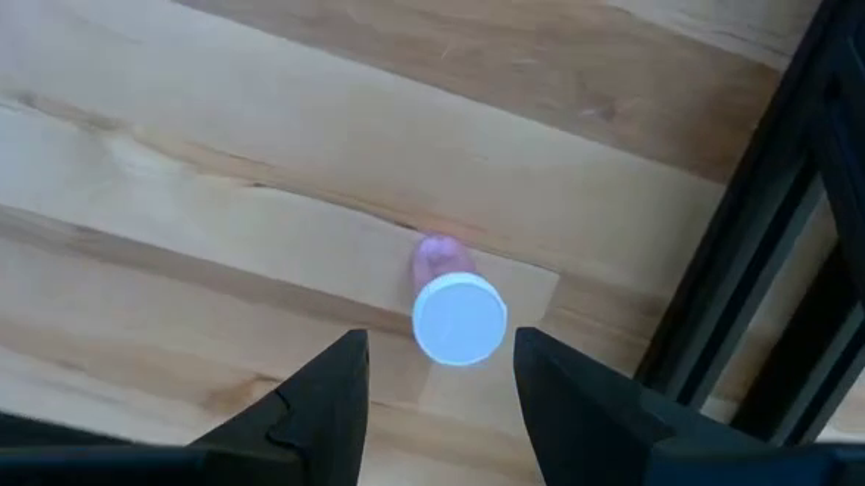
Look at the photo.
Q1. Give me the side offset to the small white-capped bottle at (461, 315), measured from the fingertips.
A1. Right by 0.5 centimeters

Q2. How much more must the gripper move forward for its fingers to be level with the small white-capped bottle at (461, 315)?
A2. About 1.9 centimeters

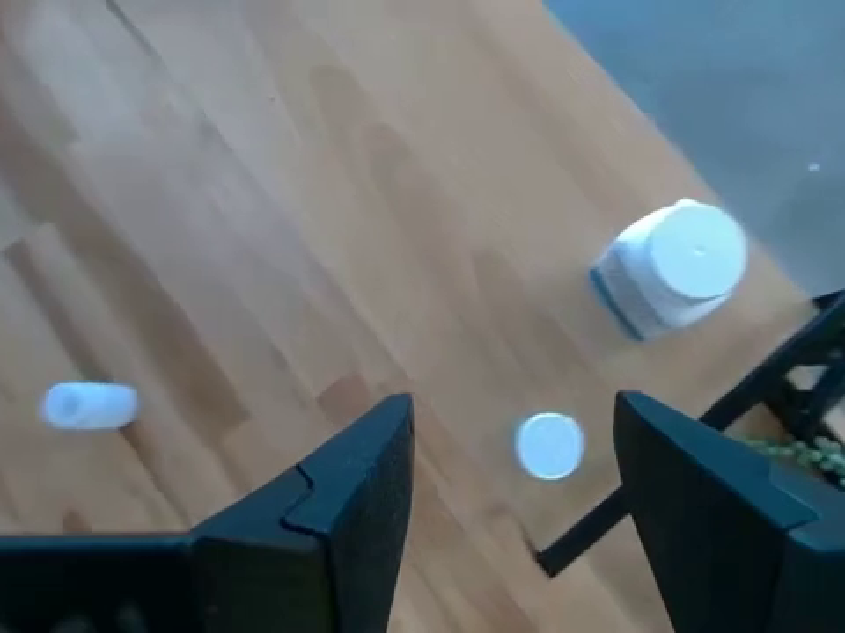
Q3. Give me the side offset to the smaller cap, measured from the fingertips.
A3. Right by 2.2 centimeters

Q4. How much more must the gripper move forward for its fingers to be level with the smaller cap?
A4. About 10.3 centimeters

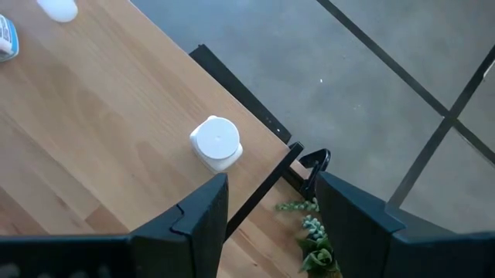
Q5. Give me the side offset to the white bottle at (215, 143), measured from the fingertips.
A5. Left by 4.4 centimeters

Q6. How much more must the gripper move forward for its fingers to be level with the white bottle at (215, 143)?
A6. About 11.2 centimeters

